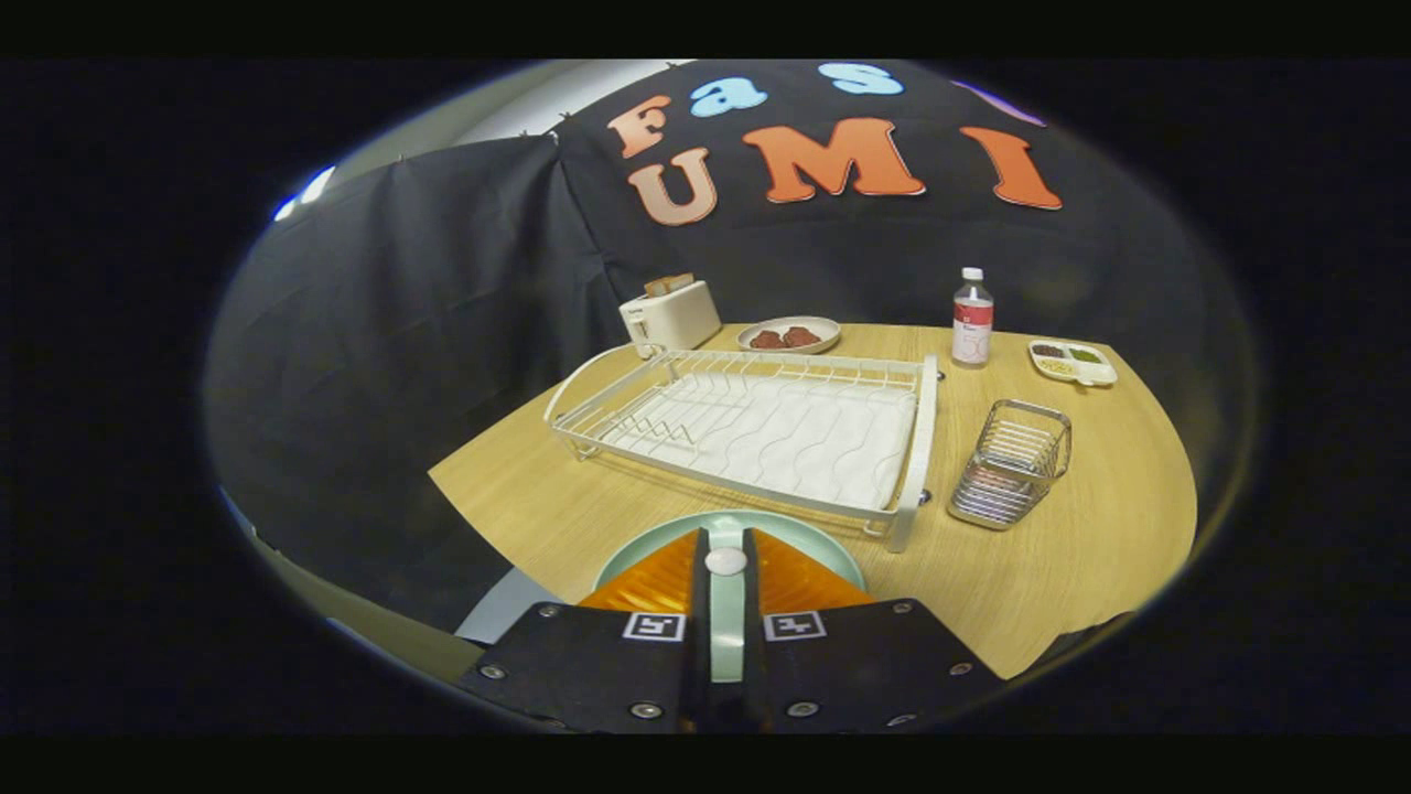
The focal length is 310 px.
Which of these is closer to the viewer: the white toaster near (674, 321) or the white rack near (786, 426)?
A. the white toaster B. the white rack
B
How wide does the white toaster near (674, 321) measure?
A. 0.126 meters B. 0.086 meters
A
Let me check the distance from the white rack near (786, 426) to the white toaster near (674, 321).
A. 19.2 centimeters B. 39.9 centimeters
B
